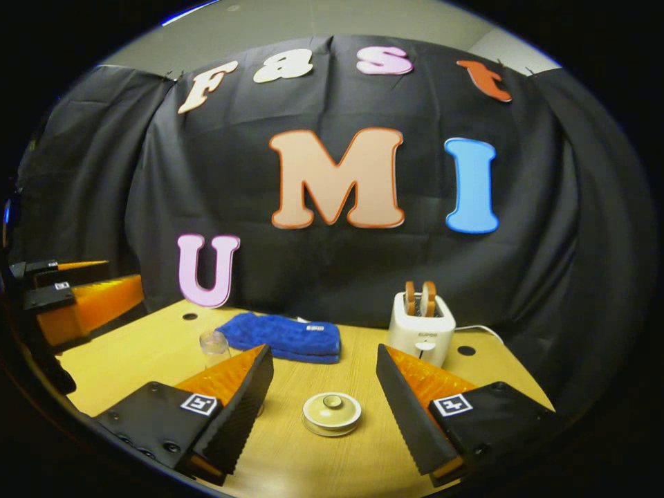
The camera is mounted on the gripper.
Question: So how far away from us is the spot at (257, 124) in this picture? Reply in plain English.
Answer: Seen from the camera, the spot at (257, 124) lies at a depth of 567mm.

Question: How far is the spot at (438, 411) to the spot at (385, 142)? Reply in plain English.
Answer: distance from the spot at (438, 411) to the spot at (385, 142) is roughly 628mm

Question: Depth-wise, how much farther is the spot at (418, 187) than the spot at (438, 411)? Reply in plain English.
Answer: The additional distance from the camera to the spot at (418, 187), beyond the spot at (438, 411), is 484mm.

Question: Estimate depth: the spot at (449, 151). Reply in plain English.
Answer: The photo places the spot at (449, 151) at a depth of 498mm.

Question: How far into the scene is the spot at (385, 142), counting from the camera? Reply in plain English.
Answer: The photo places the spot at (385, 142) at a depth of 530mm.

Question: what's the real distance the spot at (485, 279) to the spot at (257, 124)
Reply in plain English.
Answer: Measured point to point, the spot at (485, 279) and the spot at (257, 124) are 848mm apart.

